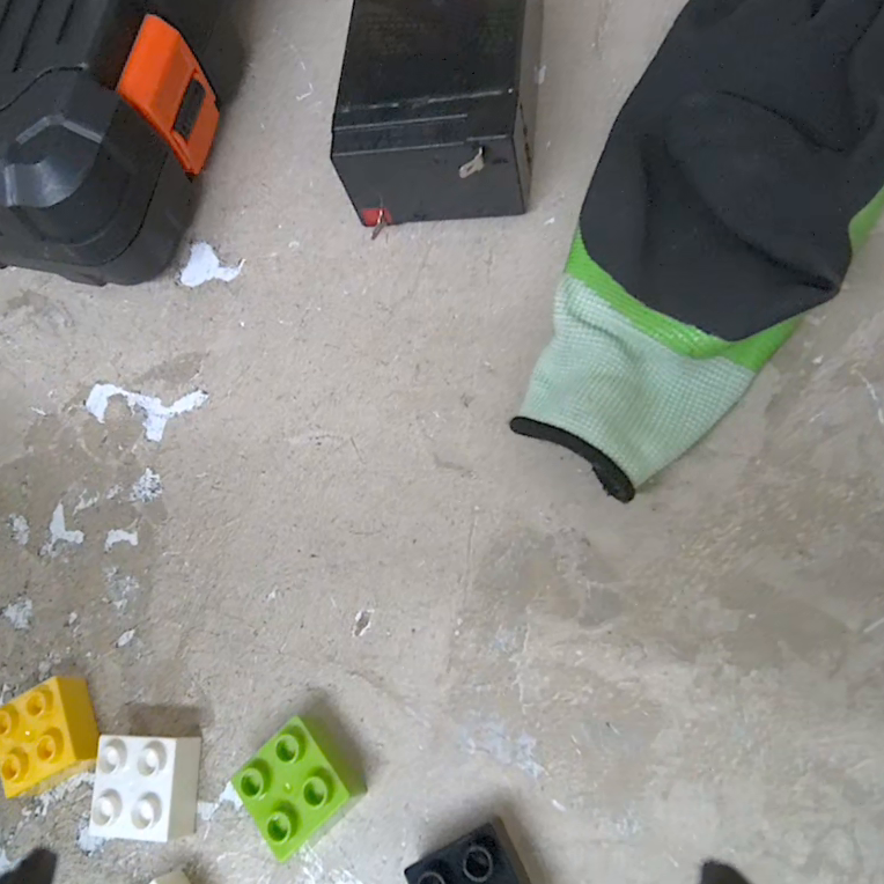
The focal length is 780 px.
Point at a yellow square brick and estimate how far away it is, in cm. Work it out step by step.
Position in the image: (45, 733)
Edge pixels: (23, 695), (64, 775)
Apparent size = sqrt((64 - 23)^2 + (775 - 695)^2) = 90 px
Physical size ≈ 3.2 cm
Distance from the camera = focal length * physical size / apparent size = 780 * 3.2 / 90 = 27.7 cm
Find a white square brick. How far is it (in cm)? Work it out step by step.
Position in the image: (146, 766)
Edge pixels: (94, 784), (196, 791)
Apparent size = sqrt((196 - 94)^2 + (791 - 784)^2) = 102 px
Physical size ≈ 3.6 cm
Distance from the camera = focal length * physical size / apparent size = 780 * 3.6 / 102 = 27.5 cm
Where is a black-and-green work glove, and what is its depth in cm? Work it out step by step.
Position in the image: (801, 72)
Edge pixels: (631, 94), (871, 226)
Apparent size = sqrt((871 - 631)^2 + (226 - 94)^2) = 274 px
Physical size ≈ 9.5 cm
Distance from the camera = focal length * physical size / apparent size = 780 * 9.5 / 274 = 27.0 cm
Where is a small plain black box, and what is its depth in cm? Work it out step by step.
Position in the image: (431, 148)
Edge pixels: (344, 58), (537, 71)
Apparent size = sqrt((537 - 344)^2 + (71 - 58)^2) = 193 px
Physical size ≈ 7.3 cm
Distance from the camera = focal length * physical size / apparent size = 780 * 7.3 / 193 = 29.5 cm
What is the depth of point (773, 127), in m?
0.267
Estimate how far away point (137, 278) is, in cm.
34.5
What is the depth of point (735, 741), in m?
0.244
